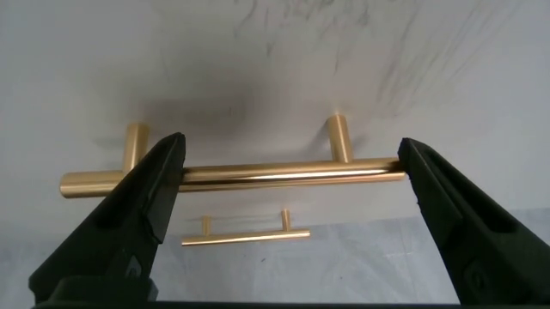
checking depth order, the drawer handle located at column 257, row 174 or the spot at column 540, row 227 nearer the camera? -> The drawer handle located at column 257, row 174.
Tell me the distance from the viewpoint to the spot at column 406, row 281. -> 18.7 inches.
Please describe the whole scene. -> Two black gripper fingers reach in from the lower left and right, on either side of a gold-coloured bar handle. The handle is mounted on a pale grey surface with some darker marks near the top. A second, similar gold bar handle is visible below it.
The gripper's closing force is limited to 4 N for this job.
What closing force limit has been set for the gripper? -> 4 N
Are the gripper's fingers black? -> Yes, they are black.
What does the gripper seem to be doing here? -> Grasping a handle, perhaps to pull it
